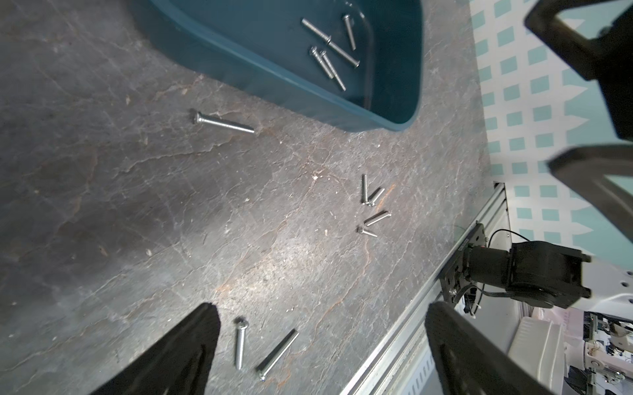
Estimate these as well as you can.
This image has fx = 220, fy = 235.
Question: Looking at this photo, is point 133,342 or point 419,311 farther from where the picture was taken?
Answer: point 419,311

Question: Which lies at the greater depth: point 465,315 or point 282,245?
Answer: point 465,315

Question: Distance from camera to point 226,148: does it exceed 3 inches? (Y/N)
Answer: Y

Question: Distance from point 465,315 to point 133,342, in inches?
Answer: ~20.5 inches

